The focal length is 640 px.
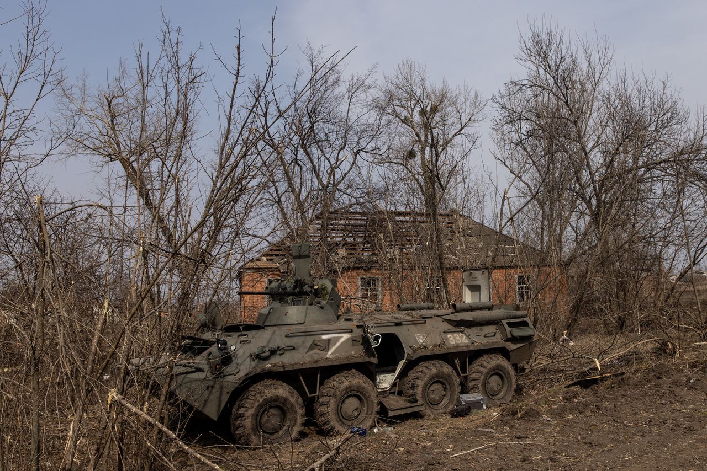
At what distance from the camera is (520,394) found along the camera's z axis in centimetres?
1136

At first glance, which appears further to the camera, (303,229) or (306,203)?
(306,203)

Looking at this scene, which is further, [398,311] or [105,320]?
[398,311]

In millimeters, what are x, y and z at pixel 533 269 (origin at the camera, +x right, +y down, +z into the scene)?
(4734, 909, 16812)

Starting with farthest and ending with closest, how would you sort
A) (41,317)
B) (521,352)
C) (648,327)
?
(648,327) > (521,352) > (41,317)

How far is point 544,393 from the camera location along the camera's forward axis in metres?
10.8

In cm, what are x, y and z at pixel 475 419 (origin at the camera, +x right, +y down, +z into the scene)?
(181, 274, 948)

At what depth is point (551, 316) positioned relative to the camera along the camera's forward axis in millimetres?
15703

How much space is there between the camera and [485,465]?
22.6 feet

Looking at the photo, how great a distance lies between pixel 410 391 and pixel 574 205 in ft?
35.4

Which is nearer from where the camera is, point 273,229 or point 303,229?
point 273,229

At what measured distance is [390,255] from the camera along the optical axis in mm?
16891

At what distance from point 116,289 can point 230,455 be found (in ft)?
10.00

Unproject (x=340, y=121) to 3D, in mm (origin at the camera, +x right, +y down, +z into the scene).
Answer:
(-456, -4027, 22438)

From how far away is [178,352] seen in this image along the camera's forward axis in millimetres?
5473

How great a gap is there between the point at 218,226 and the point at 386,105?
690 inches

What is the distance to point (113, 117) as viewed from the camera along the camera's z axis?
911cm

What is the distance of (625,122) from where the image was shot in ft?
62.1

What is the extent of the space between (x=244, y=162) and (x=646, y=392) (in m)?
8.10

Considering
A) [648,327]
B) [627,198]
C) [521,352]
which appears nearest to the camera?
[521,352]

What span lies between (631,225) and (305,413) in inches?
466

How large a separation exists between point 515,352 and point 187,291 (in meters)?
7.57

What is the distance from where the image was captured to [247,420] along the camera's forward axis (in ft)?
26.7
